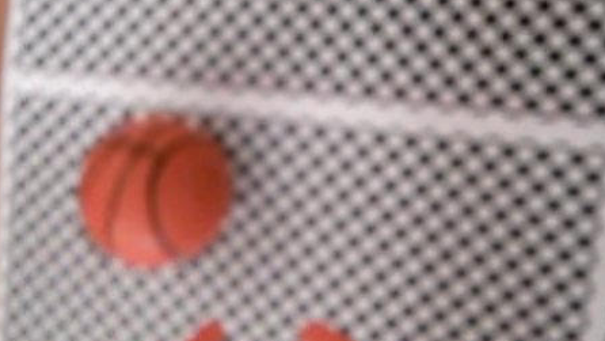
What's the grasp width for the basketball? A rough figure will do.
about 5 cm
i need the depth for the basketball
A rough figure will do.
about 16 cm
